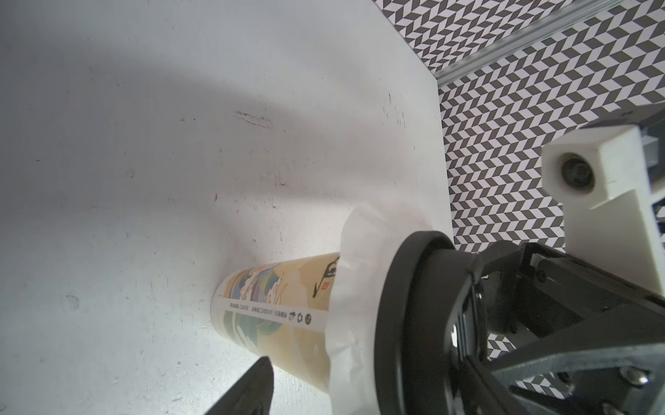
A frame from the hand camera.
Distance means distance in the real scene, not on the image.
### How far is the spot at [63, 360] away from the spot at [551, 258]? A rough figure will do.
The segment joining the spot at [63, 360] and the spot at [551, 258] has a length of 29 cm.

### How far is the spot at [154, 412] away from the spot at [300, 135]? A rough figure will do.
The segment joining the spot at [154, 412] and the spot at [300, 135] has a length of 27 cm.

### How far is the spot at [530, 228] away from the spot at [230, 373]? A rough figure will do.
The segment joining the spot at [530, 228] and the spot at [230, 373] has a length of 76 cm.

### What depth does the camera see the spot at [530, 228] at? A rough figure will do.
The depth of the spot at [530, 228] is 63 cm.

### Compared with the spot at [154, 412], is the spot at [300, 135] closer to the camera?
no

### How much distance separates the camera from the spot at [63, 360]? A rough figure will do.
The distance from the camera to the spot at [63, 360] comes out to 14 cm.

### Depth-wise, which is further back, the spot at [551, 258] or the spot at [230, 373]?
Between the spot at [551, 258] and the spot at [230, 373], the object deeper in the scene is the spot at [230, 373].

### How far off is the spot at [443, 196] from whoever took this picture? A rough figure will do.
From where the picture was taken, the spot at [443, 196] is about 71 cm away.

